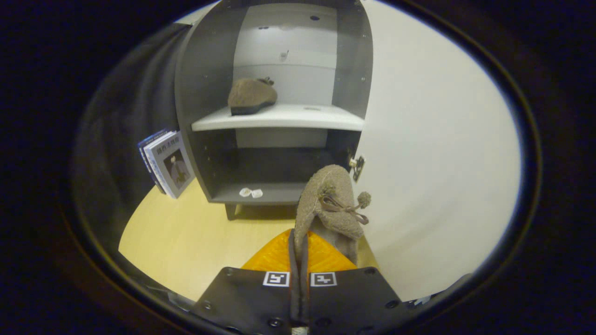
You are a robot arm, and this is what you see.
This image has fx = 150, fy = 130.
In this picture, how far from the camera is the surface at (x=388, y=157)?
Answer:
21.8 cm from the camera.
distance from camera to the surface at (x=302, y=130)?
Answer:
About 55.5 cm.
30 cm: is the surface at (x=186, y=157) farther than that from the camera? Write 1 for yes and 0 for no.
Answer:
1
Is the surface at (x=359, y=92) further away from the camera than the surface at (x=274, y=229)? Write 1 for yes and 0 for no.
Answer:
0
